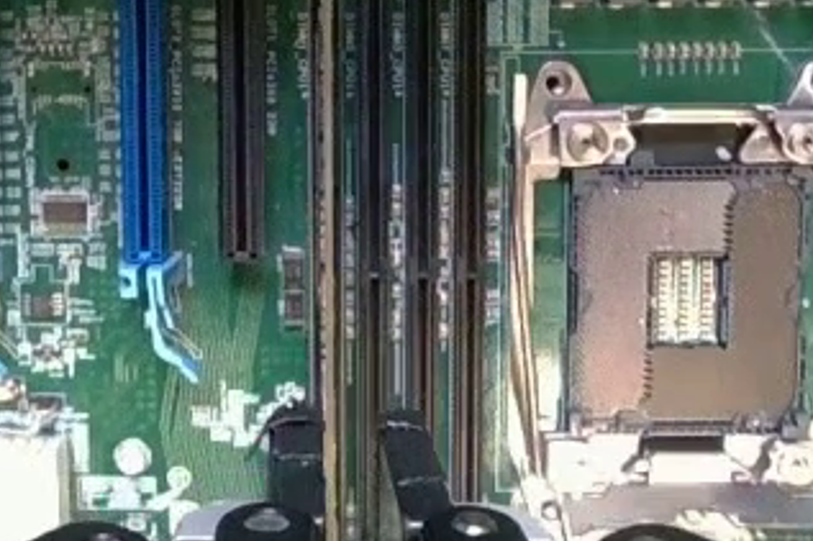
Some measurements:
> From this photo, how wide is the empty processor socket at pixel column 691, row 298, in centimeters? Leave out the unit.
4.8
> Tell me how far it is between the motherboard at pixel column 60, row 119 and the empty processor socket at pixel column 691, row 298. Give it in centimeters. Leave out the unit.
14.2
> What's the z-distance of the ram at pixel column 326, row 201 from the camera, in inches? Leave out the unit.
8.6
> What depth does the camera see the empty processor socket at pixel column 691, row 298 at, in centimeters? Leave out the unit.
21.7
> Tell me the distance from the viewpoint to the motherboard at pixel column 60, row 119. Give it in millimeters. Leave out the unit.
221
